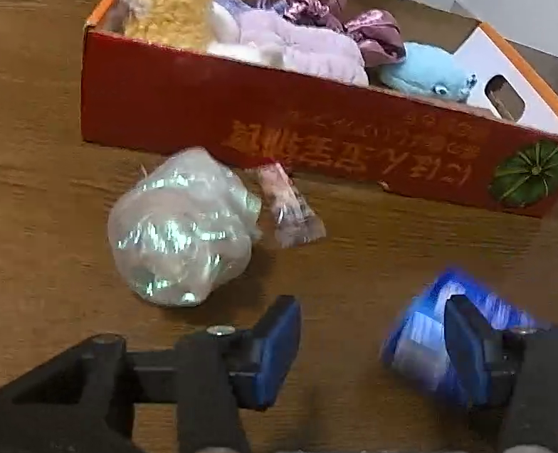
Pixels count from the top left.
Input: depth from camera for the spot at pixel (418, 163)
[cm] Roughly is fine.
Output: approx. 31 cm
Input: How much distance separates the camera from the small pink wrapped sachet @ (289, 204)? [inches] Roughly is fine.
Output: approx. 11 in
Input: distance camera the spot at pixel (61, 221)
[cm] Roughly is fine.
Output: approx. 25 cm
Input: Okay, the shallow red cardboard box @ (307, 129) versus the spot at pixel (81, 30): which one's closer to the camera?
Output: the shallow red cardboard box @ (307, 129)
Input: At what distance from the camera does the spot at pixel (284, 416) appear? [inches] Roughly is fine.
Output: approx. 8 in
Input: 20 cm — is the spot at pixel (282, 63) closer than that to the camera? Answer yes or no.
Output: no
